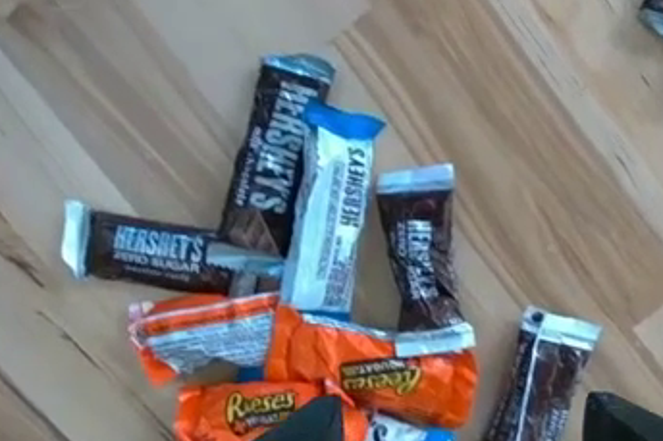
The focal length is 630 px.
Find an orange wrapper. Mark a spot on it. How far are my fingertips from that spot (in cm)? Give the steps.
Where the fingertips would meet: pixel (475, 421), depth: about 10.9 cm
Orange wrapper: pixel (417, 388), depth: about 25.4 cm
Forward = object depth - fingertip depth = 25.4 - 10.9 = 14.5 cm
Right of the fingertips: about -0.9 cm
Down from the fingertips: about 1.1 cm
Distance = sqrt(forward^2 + right^2 + down^2) = sqrt(14.5^2 + (-0.9)^2 + 1.1^2) = 14.6 cm
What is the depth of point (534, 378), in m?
0.259
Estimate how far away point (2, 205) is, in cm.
25.7
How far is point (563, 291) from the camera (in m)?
0.265
